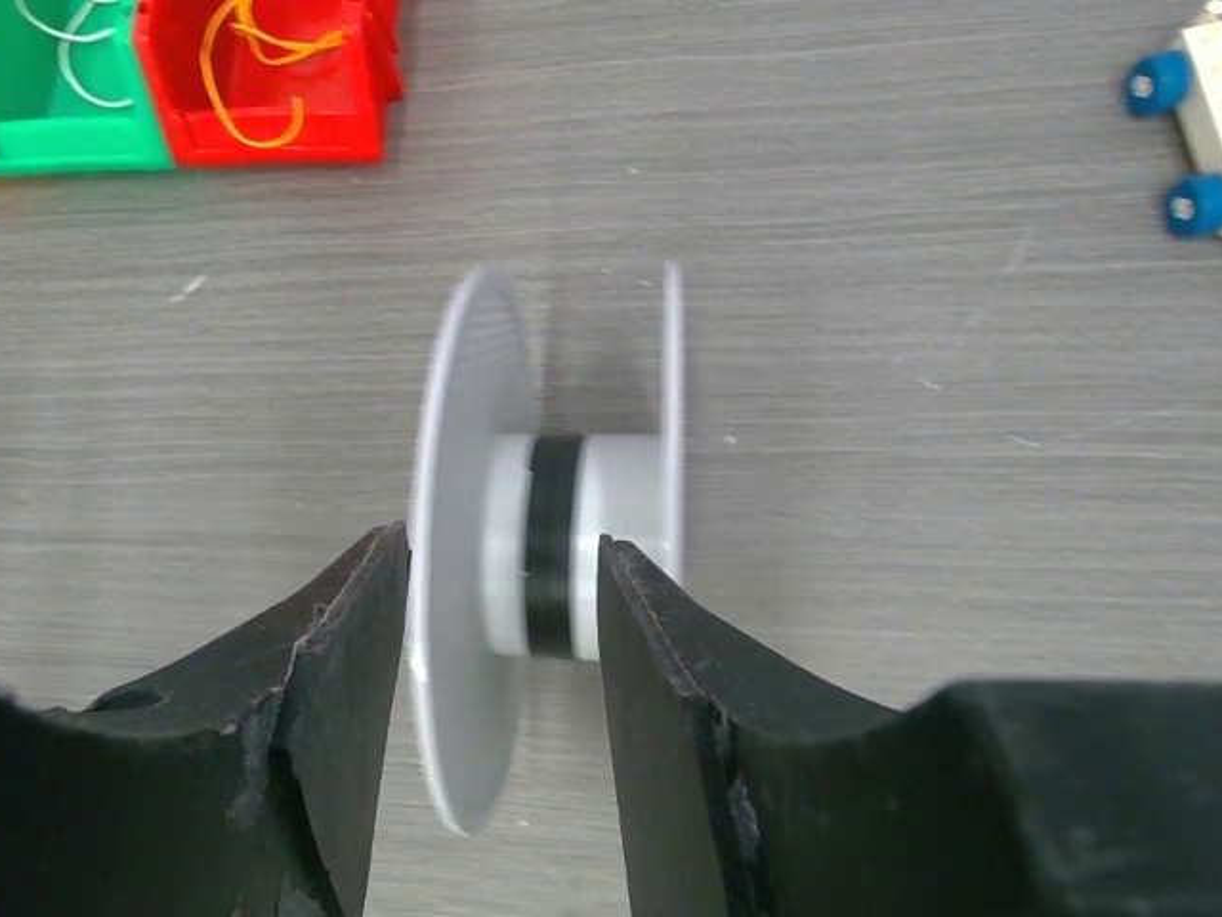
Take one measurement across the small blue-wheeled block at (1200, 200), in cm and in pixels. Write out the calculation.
Real span ≈ 2.7 cm
Opposite edges: (1200, 174), (1200, 235)
Span in the image = 235 − 174 = 61 px
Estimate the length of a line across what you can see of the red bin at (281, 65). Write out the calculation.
Real span ≈ 13.0 cm
Opposite edges: (147, 84), (400, 84)
Span in the image = 400 − 147 = 253 px
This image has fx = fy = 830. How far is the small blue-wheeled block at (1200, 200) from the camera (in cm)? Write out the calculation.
Depth = focal length × real span ÷ span in the image = 830 × 2.7 ÷ 61 = 36.7 cm
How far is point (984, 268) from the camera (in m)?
0.396
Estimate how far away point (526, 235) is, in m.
0.440
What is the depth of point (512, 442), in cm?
28.5
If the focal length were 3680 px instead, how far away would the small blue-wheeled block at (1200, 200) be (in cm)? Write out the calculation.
Depth = focal length × real span ÷ span in the image = 3680 × 2.7 ÷ 61 = 162.9 cm
